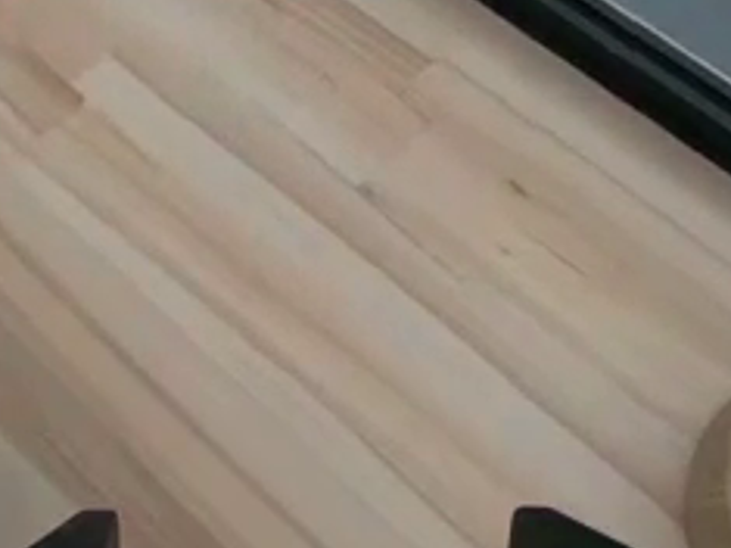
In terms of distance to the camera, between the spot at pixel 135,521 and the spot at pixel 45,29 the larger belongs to the spot at pixel 45,29.
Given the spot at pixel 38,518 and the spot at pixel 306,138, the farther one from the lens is the spot at pixel 306,138.
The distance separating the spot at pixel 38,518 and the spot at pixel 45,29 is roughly 22 cm.
